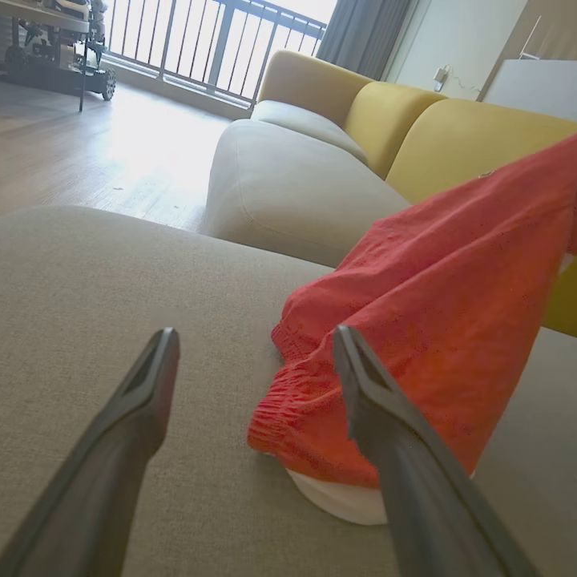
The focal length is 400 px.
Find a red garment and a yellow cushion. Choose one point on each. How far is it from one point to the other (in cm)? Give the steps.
Red garment: at (440, 283), depth ≈ 22.8 cm
Yellow cushion: at (390, 105), depth ≈ 182.2 cm
Offset in the image plane ≈ 97.5 cm
Depth offset = 182.2 - 22.8 = 159.4 cm
Total distance = sqrt(offset in the image plane^2 + depth offset^2) = sqrt(97.5^2 + 159.4^2) = 186.9 cm
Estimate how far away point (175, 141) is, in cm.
219.8
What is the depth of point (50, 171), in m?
1.357
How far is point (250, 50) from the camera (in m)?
3.287
